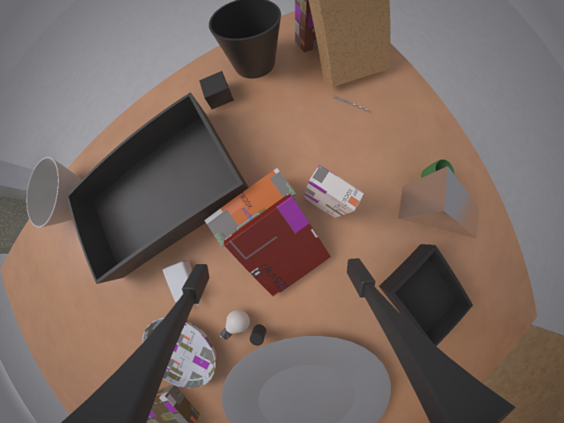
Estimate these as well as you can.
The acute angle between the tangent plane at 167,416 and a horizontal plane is 0 degrees.
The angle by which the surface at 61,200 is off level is 80 degrees.
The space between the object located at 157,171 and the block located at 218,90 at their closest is 1.0cm.
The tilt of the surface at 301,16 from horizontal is 90 degrees.
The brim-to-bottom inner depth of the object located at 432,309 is 3.5cm.
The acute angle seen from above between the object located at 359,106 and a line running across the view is 23 degrees.
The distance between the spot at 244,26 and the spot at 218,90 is 11.4cm.
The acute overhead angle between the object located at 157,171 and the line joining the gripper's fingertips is 29 degrees.
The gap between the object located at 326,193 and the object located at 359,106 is 13.6cm.
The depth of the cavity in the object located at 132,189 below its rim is 5.9cm.
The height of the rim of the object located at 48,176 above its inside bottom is 7.3cm.
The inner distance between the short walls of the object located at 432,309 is 10.8cm.
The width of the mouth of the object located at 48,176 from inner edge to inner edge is 11.0cm.
